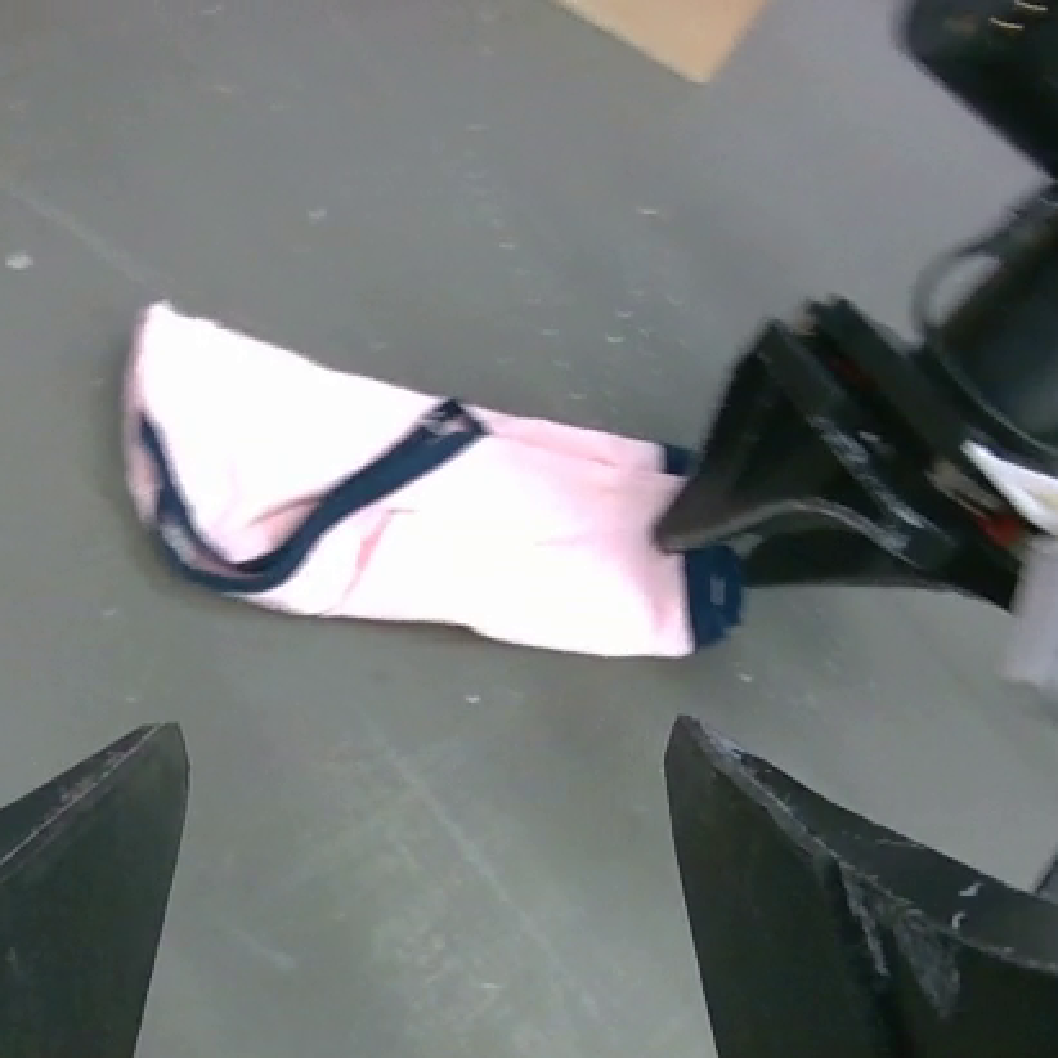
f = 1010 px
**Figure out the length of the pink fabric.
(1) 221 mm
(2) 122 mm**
(1) 221 mm

